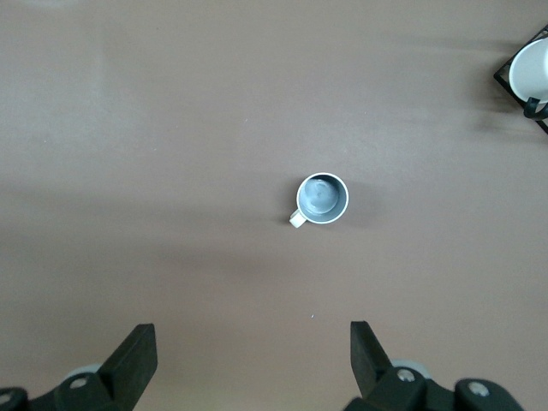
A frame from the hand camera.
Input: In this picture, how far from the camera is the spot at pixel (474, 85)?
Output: 58.2 cm.
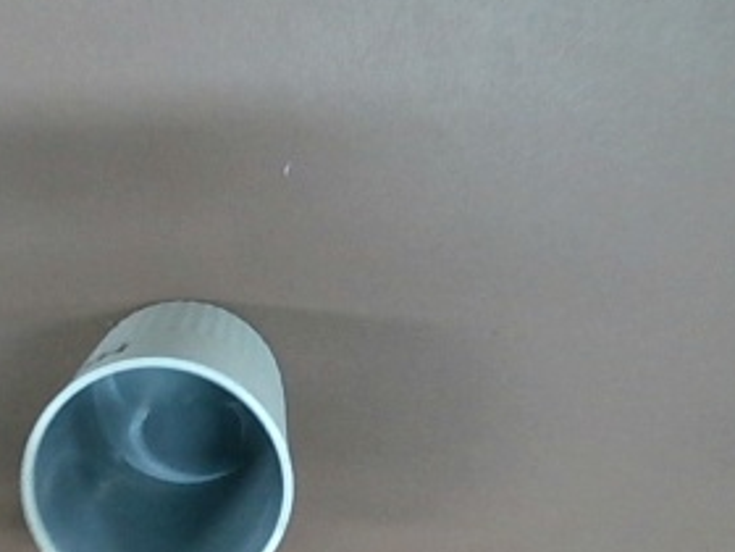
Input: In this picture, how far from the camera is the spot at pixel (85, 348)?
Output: 38.8 cm.
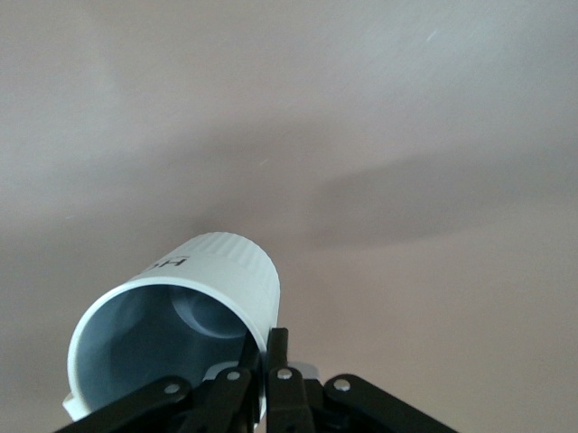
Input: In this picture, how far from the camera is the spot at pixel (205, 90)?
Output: 32.8 cm.
